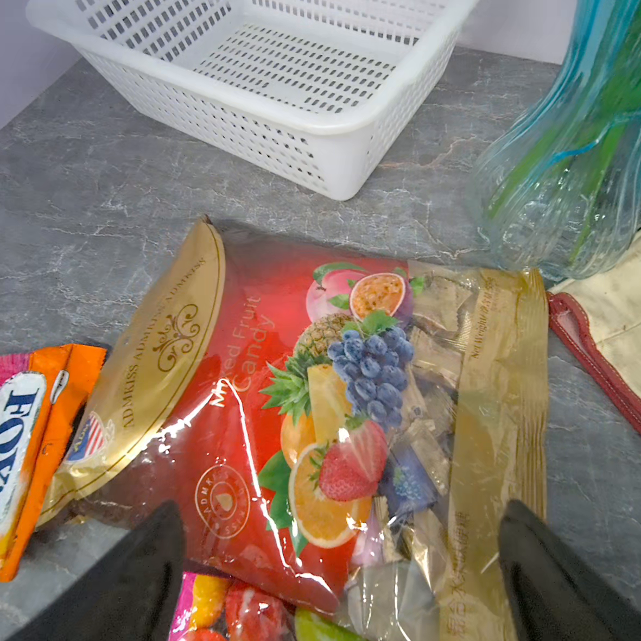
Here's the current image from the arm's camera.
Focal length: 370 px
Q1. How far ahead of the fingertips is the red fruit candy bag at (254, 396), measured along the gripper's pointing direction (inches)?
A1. 3.6 inches

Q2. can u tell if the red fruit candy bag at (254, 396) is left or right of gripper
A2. left

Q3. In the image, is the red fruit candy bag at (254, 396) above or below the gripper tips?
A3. above

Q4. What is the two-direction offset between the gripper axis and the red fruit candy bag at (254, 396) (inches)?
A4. left by 1.7 inches and down by 1.2 inches

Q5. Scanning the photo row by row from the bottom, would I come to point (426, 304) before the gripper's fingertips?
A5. no

